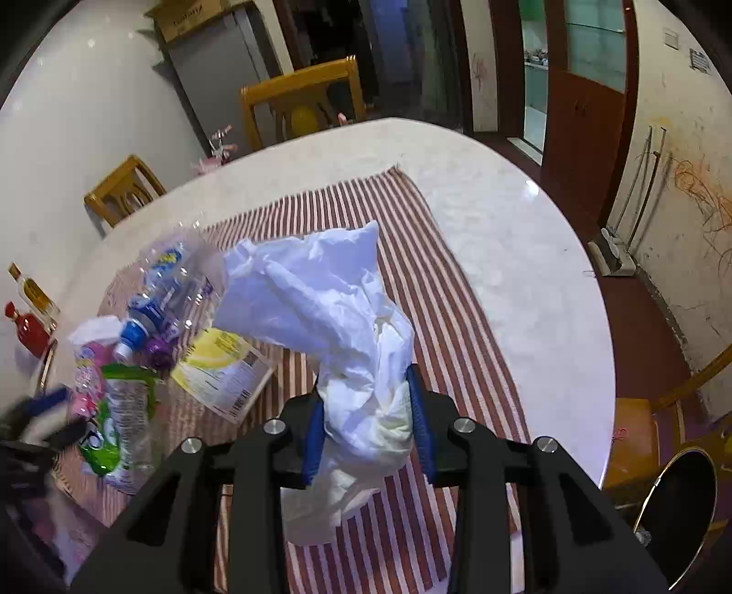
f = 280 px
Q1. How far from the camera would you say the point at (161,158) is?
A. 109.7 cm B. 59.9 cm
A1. A

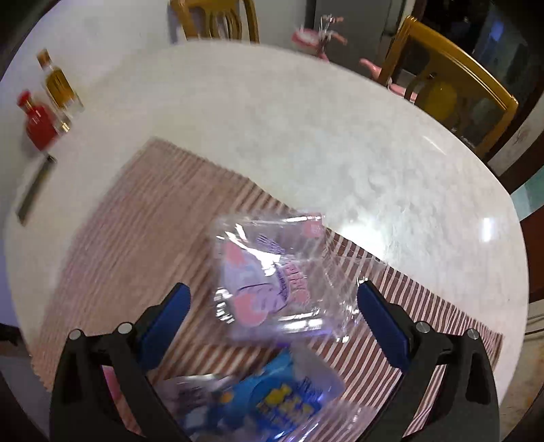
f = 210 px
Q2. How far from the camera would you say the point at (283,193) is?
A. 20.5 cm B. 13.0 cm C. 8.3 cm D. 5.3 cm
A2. A

